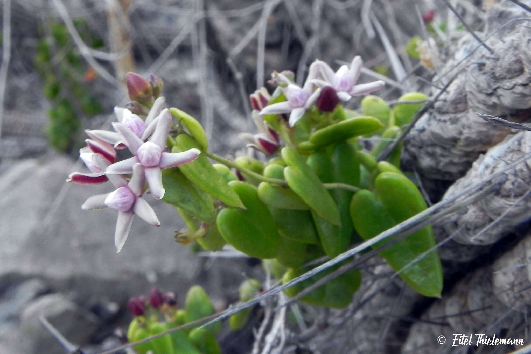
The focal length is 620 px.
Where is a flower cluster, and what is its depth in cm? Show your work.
Location: (135, 165)
Edge pixels: (116, 248), (153, 78)
Size in pixels = √((153 − 116)² + (248 − 78)²) = 174 px
Actual size ≈ 2.6 cm
Distance = focal length × actual size / size in pixels = 620 × 2.6 / 174 = 9.3 cm
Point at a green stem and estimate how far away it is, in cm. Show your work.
Location: (245, 170)
Edge pixels: (204, 153), (285, 186)
Size in pixels = √((285 − 204)² + (186 − 153)²) = 87 px
Actual size ≈ 1.5 cm
Distance = focal length × actual size / size in pixels = 620 × 1.5 / 87 = 10.7 cm
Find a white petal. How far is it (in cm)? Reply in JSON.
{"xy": [123, 228], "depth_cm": 9.3}
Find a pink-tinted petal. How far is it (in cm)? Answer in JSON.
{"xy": [178, 158], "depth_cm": 9.1}
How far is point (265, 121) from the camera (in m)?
0.115
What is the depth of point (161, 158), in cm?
9.3
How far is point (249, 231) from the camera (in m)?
0.106
